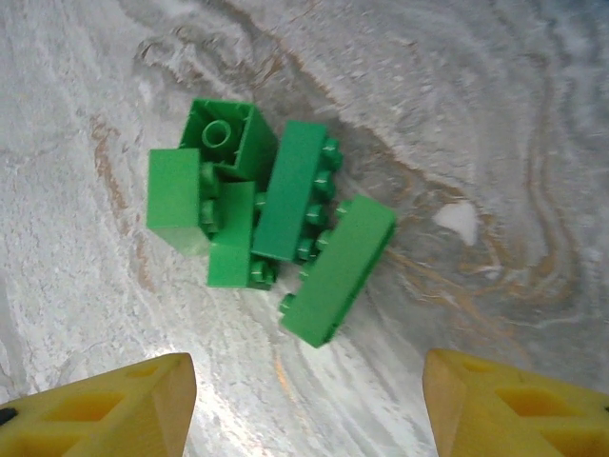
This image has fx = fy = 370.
Numbering the items starting from the image's left edge, which gets number 1, the green brick @ [233, 137] or the green lego @ [333, 278]?
the green brick
Turn the photo upside down with a half-turn. Is the green lego @ [333, 278] then to the right or left of the green brick @ [233, 137]?
left
Which of the green lego @ [333, 278] or the green brick @ [233, 137] has the larger y coordinate if y increases downward in the image?
the green lego
If a horizontal line sweeps down the photo from its top edge, which would it touch first, the green brick @ [233, 137] or the green lego @ [333, 278]?
the green brick
